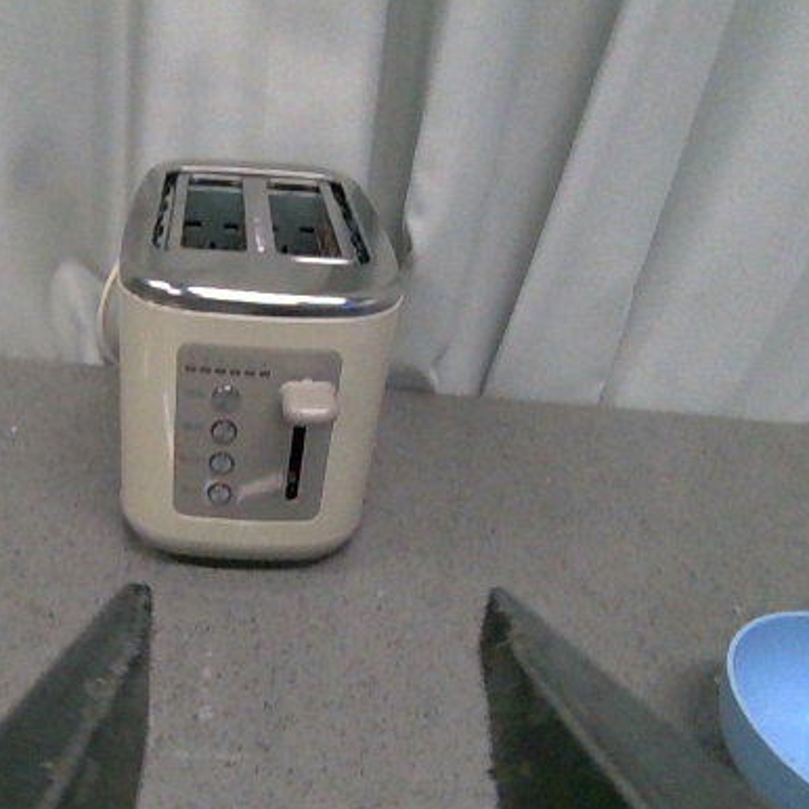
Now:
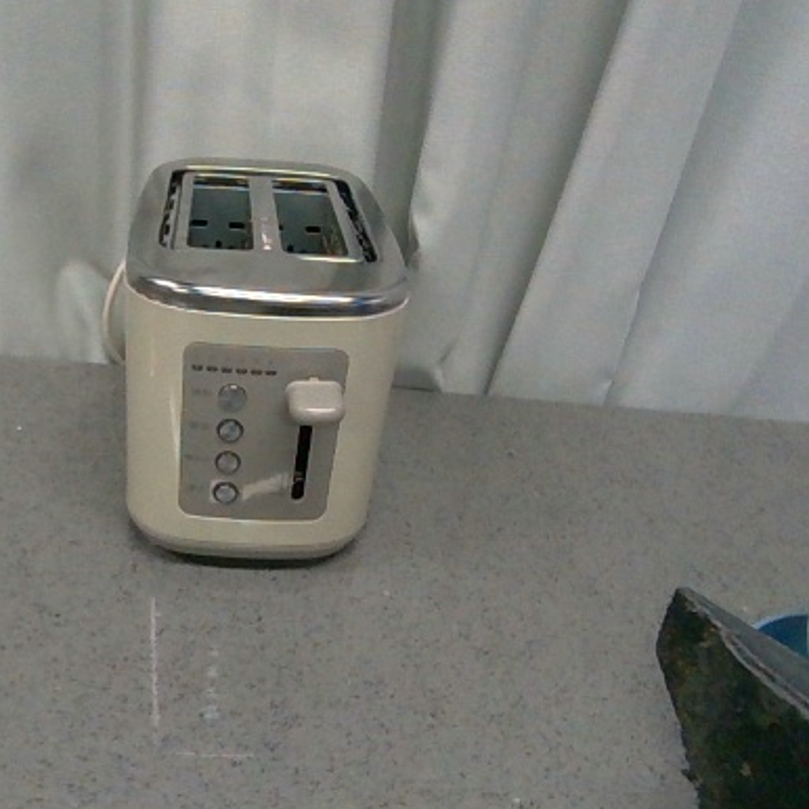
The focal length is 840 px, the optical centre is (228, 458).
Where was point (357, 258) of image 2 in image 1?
[350, 259]
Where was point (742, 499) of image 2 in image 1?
[736, 499]
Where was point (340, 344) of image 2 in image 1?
[334, 346]
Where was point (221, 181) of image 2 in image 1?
[215, 182]
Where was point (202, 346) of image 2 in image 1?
[196, 347]
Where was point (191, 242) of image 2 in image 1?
[185, 243]
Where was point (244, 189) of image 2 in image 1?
[238, 190]
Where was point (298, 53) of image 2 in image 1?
[292, 54]
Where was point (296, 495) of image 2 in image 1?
[290, 496]
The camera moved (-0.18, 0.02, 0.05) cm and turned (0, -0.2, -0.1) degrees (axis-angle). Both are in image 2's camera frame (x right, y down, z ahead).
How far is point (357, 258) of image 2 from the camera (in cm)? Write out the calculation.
Same point in image 1: (350, 259)
Lens distortion: small
Without the rotation = (350, 259) rotated by (0, 0.2, 0.1) degrees = (353, 259)
Disparity in x = 353 − 357 = -4 px, too small to triangulate
Estimated depth ≈ 45.6 cm
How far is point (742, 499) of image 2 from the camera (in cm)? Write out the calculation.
Same point in image 1: (736, 499)
Lens distortion: small
Without the rotation = (736, 499) rotated by (0, 0.2, 0.1) degrees = (740, 500)
Disparity in x = 740 − 742 = -2 px, too small to triangulate
Estimated depth ≈ 61.4 cm
